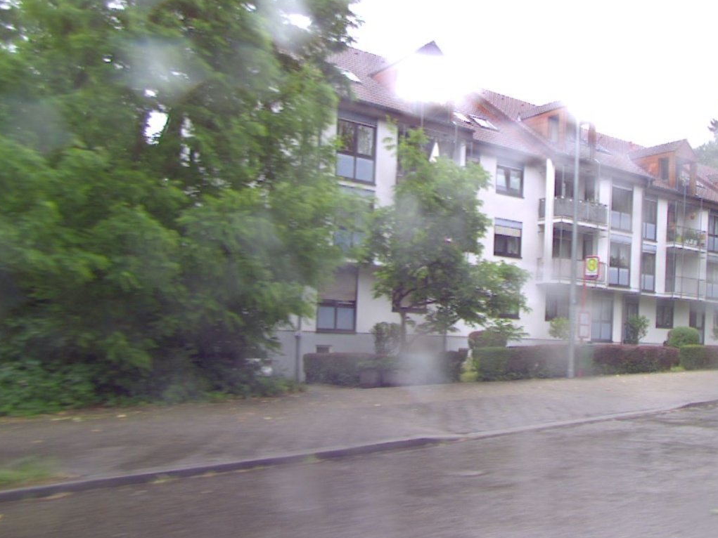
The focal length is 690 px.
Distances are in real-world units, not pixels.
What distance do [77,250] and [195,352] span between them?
361 centimetres

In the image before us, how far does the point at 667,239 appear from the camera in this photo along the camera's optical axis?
3726 cm

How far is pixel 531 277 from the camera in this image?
32069mm

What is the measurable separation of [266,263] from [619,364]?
13.7 m

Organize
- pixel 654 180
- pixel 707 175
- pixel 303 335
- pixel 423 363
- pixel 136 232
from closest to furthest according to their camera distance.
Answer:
pixel 136 232
pixel 423 363
pixel 303 335
pixel 654 180
pixel 707 175

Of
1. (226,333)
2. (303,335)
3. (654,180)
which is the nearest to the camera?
(226,333)

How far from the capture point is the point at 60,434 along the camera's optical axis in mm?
7846

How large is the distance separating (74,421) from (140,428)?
1048mm

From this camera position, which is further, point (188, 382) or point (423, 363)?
point (423, 363)

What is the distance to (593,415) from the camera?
10.8 metres

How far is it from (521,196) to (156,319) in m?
23.0

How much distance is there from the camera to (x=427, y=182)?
15834 millimetres

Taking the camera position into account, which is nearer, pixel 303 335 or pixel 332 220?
pixel 332 220

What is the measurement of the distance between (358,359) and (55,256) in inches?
410

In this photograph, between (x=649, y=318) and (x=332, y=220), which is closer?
(x=332, y=220)

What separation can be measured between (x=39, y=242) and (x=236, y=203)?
2.96 metres

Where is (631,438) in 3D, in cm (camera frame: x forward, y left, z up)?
(866, -356, -212)

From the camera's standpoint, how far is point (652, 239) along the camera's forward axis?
37.1 metres

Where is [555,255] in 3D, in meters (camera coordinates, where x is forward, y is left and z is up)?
(30.97, -8.94, 0.61)

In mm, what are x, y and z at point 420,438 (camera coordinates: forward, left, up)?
(8944, -806, -2144)

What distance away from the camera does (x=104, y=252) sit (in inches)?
419

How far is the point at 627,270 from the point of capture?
34.3 m

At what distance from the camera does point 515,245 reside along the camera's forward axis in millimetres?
31740
